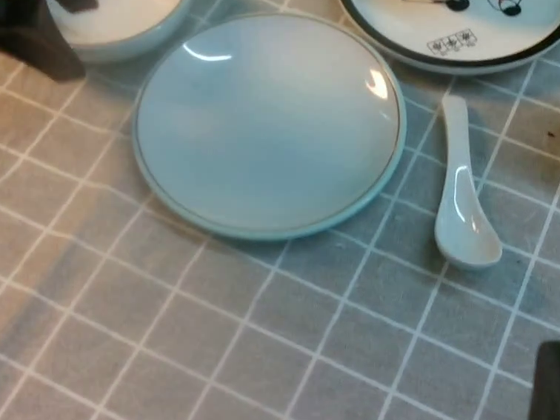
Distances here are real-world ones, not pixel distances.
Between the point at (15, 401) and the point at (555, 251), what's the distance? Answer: 333 millimetres
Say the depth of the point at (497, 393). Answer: 375 millimetres
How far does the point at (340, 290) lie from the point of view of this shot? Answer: 413 millimetres
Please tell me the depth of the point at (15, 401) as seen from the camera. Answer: 398 millimetres
